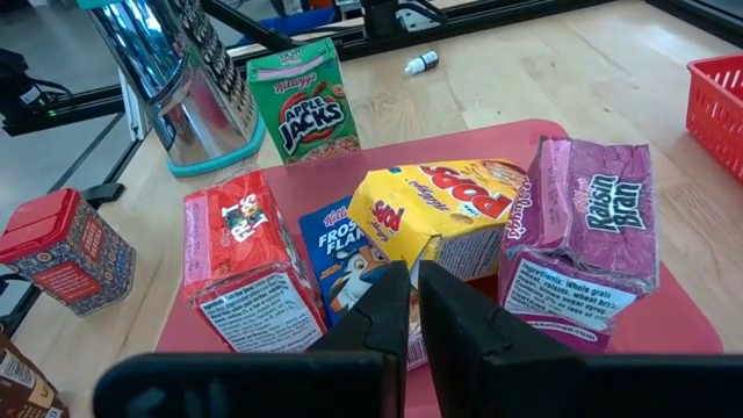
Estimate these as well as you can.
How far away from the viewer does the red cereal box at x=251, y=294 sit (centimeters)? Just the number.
14.8

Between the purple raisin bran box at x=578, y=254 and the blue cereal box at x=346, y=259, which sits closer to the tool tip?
purple raisin bran box

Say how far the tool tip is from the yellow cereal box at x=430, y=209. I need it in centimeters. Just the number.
9.4

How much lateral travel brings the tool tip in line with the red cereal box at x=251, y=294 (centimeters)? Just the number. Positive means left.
5.9

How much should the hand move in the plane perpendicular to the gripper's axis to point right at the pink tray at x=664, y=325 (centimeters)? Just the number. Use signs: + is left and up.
-15.4, -7.8

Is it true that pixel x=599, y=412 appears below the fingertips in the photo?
yes

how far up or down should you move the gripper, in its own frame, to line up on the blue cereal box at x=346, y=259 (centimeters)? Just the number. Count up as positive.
-5.8

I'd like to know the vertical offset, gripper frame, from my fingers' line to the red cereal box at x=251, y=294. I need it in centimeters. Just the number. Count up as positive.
-2.7

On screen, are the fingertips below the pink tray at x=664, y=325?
no

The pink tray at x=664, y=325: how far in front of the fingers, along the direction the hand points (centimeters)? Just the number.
7.8

